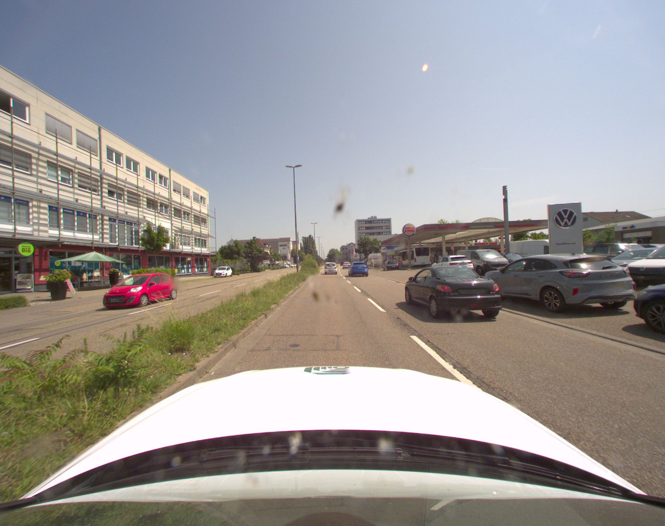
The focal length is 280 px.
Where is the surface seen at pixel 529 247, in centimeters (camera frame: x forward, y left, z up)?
(2360, -1626, 128)

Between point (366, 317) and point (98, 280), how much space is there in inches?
1037

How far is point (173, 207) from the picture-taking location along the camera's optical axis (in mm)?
35542

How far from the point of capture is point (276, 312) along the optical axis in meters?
8.62

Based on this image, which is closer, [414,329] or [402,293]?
[414,329]

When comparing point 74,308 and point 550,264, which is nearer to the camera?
point 550,264

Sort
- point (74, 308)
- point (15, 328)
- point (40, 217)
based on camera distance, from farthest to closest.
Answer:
point (40, 217)
point (74, 308)
point (15, 328)

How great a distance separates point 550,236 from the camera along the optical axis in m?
13.3

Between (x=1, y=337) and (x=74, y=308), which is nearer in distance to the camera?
(x=1, y=337)

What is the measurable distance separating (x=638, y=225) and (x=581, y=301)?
46.9m

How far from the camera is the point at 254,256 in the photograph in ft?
178

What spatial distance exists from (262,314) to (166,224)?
32763 mm

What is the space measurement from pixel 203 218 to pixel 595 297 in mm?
46719

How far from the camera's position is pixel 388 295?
12845 millimetres

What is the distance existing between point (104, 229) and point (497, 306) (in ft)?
99.3

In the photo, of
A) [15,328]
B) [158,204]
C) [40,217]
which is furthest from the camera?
[158,204]

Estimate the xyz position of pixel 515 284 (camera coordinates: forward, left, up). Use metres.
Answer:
(9.10, -5.84, -0.68)

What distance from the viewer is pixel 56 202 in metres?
18.8

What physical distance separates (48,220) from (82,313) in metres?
14.1

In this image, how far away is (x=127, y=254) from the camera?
2697 cm

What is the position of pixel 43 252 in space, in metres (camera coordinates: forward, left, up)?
(18.80, 20.35, 0.75)

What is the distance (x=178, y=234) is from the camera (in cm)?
3656

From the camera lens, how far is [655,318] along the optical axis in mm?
5544
